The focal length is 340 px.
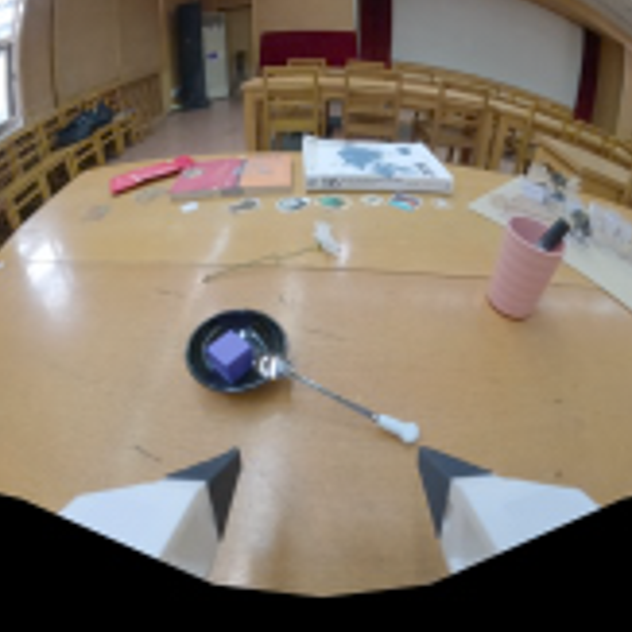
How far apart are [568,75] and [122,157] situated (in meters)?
7.429

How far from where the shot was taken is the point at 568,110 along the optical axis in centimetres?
409.4

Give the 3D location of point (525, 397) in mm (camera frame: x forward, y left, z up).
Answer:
(287, -209, -86)

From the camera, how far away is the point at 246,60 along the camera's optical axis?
4908mm

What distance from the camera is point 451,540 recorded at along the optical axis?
8.5 cm

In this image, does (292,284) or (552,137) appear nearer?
(292,284)

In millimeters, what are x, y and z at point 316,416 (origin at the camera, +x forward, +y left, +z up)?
(283, 0, -87)

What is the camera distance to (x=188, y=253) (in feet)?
1.457

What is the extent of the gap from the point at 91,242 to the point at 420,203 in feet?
1.906

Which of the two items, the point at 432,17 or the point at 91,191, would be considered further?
the point at 432,17

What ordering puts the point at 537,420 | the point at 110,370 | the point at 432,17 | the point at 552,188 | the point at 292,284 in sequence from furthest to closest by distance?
the point at 432,17 → the point at 552,188 → the point at 292,284 → the point at 110,370 → the point at 537,420

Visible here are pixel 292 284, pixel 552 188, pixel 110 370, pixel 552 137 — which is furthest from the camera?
pixel 552 137

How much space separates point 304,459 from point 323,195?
452 millimetres

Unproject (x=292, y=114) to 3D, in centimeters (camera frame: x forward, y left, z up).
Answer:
(212.5, 17.4, 144.3)

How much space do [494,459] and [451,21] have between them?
641.8 cm

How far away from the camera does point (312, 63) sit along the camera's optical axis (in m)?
2.582

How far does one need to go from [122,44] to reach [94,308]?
4975 millimetres

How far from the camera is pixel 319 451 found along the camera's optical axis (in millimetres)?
261

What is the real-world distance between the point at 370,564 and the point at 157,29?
6242 mm

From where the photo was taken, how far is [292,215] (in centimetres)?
51.9

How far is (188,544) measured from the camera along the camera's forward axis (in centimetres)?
7.3

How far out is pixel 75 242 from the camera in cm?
47.8

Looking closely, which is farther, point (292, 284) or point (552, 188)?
point (552, 188)
